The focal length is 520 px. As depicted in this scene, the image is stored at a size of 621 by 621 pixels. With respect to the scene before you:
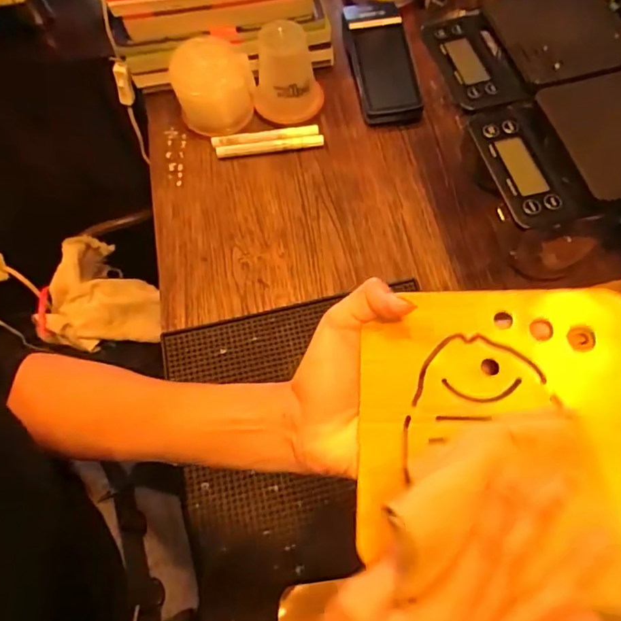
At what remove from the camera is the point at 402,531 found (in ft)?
0.722

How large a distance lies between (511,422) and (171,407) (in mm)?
189

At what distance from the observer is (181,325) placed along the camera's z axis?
0.605 m

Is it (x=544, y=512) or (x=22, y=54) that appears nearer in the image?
(x=544, y=512)

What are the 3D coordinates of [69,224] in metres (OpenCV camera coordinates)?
(-0.469, -0.169, 1.034)

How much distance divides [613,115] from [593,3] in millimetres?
118

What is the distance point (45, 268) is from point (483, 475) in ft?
3.664

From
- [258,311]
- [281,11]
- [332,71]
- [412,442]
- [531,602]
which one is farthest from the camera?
[332,71]

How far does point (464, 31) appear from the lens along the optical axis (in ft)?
1.708

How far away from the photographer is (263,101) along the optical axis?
76.1cm

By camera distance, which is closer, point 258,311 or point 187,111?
point 258,311

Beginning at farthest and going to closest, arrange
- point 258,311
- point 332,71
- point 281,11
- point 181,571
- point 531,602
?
point 332,71 > point 281,11 > point 258,311 > point 181,571 > point 531,602

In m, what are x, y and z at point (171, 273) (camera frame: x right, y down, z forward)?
(-0.165, -0.046, 0.629)

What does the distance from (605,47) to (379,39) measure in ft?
1.133

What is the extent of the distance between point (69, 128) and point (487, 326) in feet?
2.717

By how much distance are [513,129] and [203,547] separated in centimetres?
48.7

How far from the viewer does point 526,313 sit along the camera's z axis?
27.1 centimetres

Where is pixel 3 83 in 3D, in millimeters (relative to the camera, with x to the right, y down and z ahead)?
(-473, -353, 816)

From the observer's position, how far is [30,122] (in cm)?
86.0

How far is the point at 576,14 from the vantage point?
0.503 metres

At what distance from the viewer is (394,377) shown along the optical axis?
0.916 ft

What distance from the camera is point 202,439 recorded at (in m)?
0.302

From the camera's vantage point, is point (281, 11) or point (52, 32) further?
point (52, 32)
